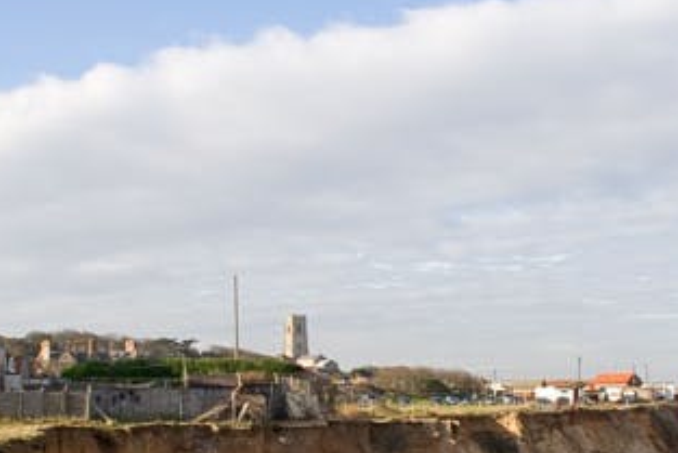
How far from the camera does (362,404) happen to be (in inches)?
1863

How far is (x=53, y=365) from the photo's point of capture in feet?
193

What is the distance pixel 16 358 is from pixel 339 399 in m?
14.8

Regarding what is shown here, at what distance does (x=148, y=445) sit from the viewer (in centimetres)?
2229

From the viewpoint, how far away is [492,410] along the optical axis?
2306 inches

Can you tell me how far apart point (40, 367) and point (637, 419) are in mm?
35612

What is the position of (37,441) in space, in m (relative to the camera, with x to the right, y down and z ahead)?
(-4.82, 3.43, 18.81)

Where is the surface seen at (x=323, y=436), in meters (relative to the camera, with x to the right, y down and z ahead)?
(-0.36, 4.95, 27.83)

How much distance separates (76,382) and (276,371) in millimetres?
11647

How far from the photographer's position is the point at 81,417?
3063 centimetres

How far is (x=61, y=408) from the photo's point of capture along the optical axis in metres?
32.0

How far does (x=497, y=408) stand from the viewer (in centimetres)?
6245

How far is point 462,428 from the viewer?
39.9 m

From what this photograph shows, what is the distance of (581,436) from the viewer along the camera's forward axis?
5955 cm

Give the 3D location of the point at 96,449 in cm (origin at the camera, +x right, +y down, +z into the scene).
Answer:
(-428, 393, 2073)
